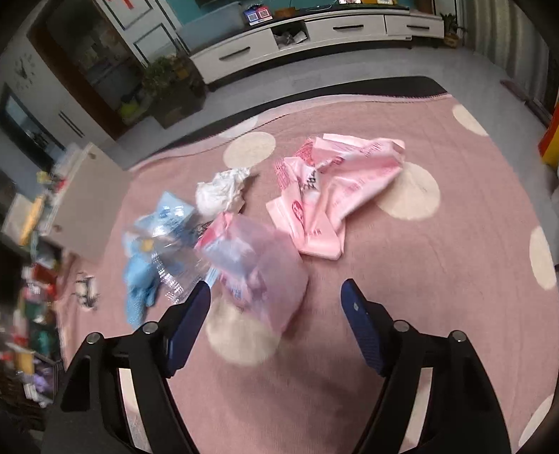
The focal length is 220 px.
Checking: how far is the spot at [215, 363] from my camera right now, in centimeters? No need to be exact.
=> 16 centimeters
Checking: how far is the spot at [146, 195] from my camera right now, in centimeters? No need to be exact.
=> 30 centimeters
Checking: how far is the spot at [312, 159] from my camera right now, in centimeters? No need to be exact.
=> 17 centimeters
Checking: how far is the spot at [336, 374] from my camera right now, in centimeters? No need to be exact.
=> 13 centimeters
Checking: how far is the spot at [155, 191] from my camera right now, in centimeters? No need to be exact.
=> 30 centimeters
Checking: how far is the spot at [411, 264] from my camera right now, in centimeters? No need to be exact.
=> 15 centimeters
